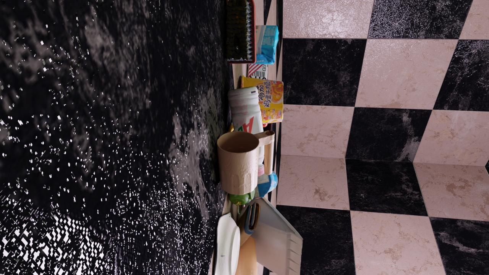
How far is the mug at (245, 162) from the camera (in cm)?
71.7
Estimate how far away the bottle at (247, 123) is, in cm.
77.7
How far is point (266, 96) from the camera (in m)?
0.88
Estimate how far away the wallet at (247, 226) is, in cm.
89.7
